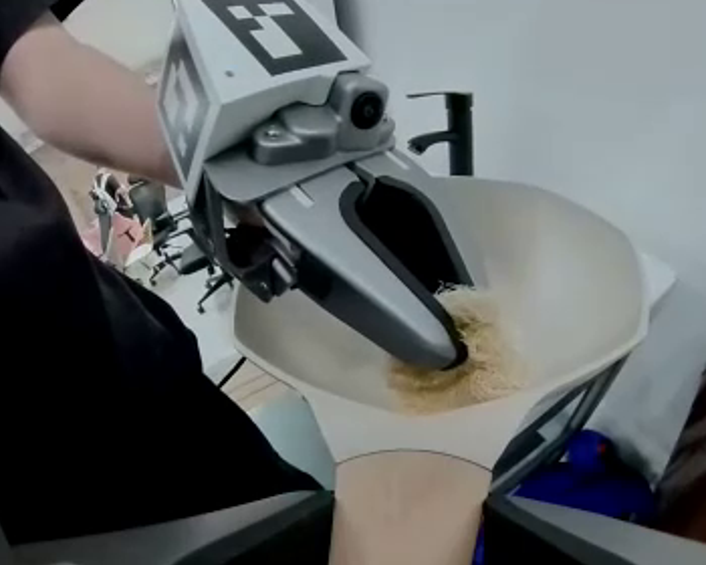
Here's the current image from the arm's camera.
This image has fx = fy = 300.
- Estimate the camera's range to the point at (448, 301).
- 12.2 centimetres.
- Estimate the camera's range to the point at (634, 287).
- 12.4 centimetres.
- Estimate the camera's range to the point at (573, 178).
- 37.2 centimetres.
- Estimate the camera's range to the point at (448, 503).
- 7.3 centimetres.
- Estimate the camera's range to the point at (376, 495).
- 8.1 centimetres.
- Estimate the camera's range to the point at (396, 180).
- 15.4 centimetres.
